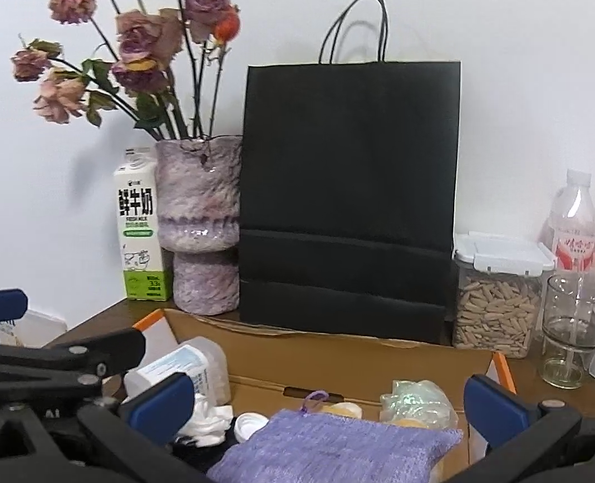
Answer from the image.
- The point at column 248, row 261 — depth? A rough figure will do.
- 20 in
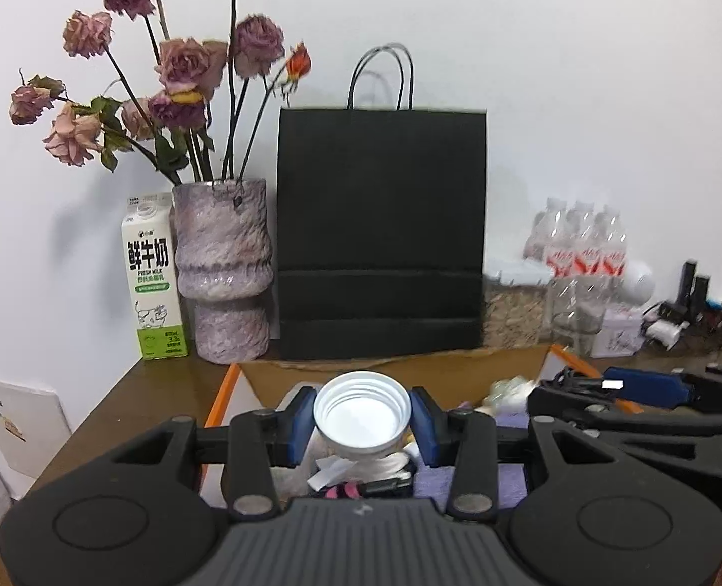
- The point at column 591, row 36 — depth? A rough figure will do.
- 18 in
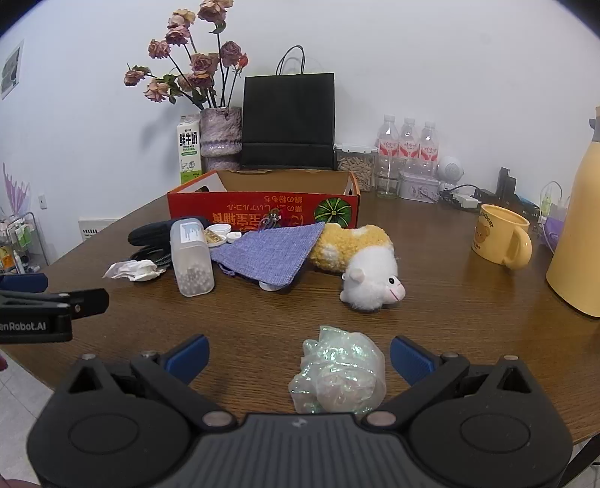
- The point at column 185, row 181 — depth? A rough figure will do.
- 32 in
